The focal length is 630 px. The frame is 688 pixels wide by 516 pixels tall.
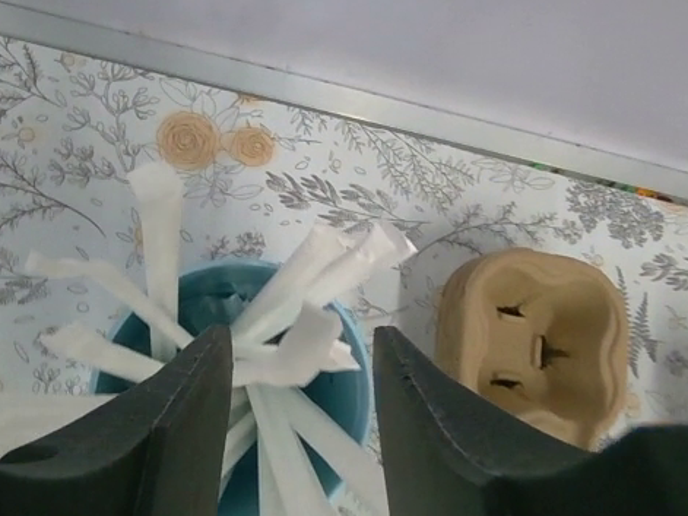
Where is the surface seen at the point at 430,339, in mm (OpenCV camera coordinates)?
(56, 54, 417)

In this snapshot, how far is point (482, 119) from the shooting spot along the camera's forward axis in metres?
0.458

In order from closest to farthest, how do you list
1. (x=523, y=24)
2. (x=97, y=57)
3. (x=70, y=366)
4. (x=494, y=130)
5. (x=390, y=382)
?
1. (x=390, y=382)
2. (x=523, y=24)
3. (x=70, y=366)
4. (x=97, y=57)
5. (x=494, y=130)

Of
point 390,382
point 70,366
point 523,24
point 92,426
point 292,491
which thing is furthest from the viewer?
point 70,366

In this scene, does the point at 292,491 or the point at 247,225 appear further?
the point at 247,225

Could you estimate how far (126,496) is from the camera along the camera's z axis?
0.061 metres

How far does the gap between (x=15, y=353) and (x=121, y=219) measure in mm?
98

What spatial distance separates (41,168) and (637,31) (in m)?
0.343

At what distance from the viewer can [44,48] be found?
0.383 metres

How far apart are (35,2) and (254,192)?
18.1 cm

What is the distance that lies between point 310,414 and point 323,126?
9.29 inches

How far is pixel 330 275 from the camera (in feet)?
0.693

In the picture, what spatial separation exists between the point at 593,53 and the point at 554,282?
13.0 centimetres

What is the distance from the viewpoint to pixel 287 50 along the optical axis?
1.311 feet

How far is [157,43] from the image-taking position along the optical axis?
0.405 metres

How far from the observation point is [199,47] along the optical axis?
1.350 feet

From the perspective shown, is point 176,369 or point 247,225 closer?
point 176,369

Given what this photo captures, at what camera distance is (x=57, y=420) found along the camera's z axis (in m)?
0.171

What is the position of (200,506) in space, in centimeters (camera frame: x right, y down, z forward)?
(-2.4, 4.1, 10.2)

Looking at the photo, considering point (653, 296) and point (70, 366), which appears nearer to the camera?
point (70, 366)

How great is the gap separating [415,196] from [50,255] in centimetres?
23.6

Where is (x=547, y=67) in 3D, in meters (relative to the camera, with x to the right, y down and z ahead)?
(0.120, -0.113, 0.376)

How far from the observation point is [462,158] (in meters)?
0.443
